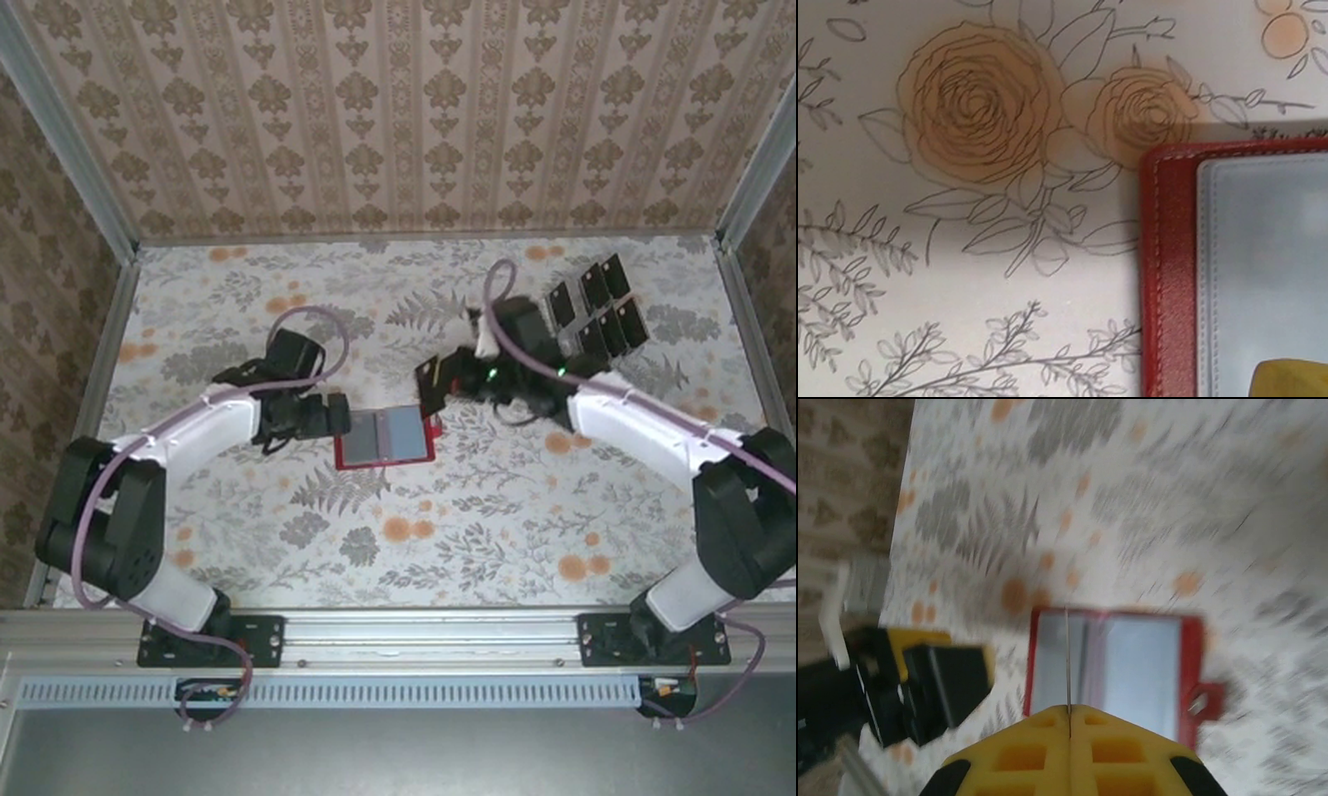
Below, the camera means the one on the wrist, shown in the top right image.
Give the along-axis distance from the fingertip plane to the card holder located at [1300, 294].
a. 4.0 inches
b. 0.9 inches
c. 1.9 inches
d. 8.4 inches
c. 1.9 inches
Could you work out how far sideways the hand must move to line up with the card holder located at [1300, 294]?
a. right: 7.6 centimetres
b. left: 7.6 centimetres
a. right: 7.6 centimetres
